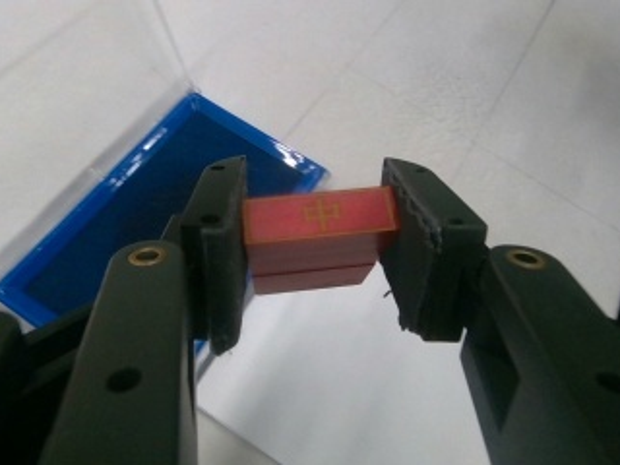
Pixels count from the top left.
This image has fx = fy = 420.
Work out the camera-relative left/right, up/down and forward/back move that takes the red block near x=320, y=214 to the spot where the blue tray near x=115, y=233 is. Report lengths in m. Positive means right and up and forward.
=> -0.082, -0.005, 0.084
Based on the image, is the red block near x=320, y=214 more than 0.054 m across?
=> Nope.
